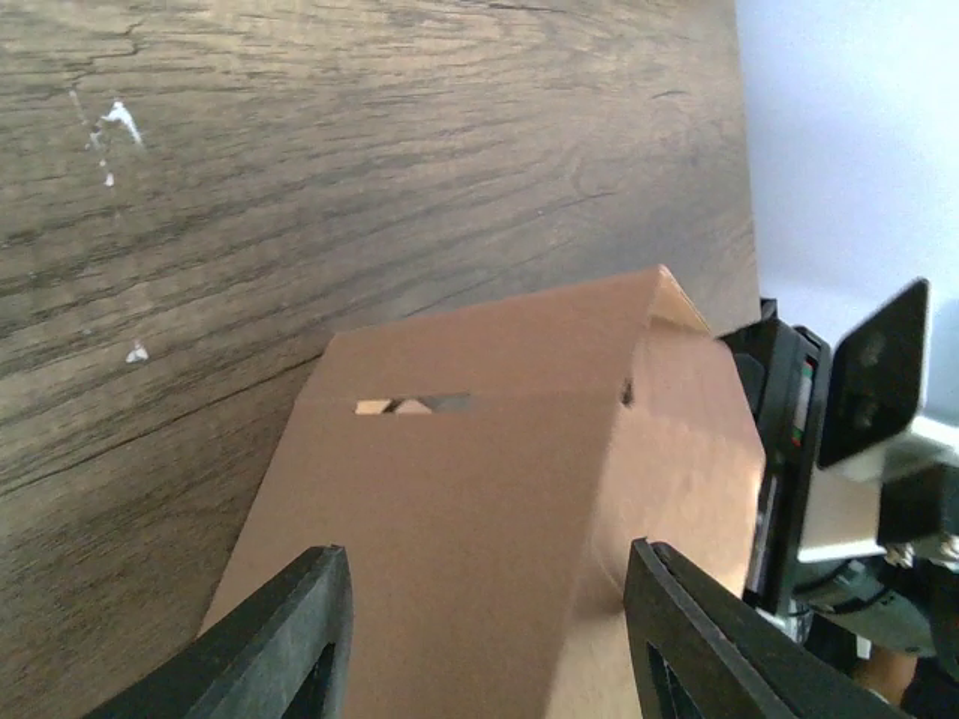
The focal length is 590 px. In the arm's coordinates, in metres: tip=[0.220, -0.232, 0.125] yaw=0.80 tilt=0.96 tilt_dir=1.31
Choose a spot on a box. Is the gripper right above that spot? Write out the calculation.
Box: pixel (484, 450)
Where the gripper would land: (170, 482)
Error right in the picture: about 0.024 m
Error up in the picture: about 0.015 m
Picture right, in the arm's axes = (cos(yaw), sin(yaw)) = (cos(0.80), sin(0.80)) = (0.697, 0.717)
Picture up, in the arm's axes = (-sin(yaw), cos(yaw)) = (-0.717, 0.697)
Move = error right * picture right + error up * picture up = 0.024 * (0.697, 0.717) + 0.015 * (-0.717, 0.697) = (0.006, 0.028) m
Target = tip + move = (0.220, -0.232) + (0.006, 0.028) = (0.226, -0.204) m
Length of the move = sqrt(0.006^2 + 0.028^2) = 0.029 m
Lined up (within 0.02 m)? 0.029 >= 0.02, so no
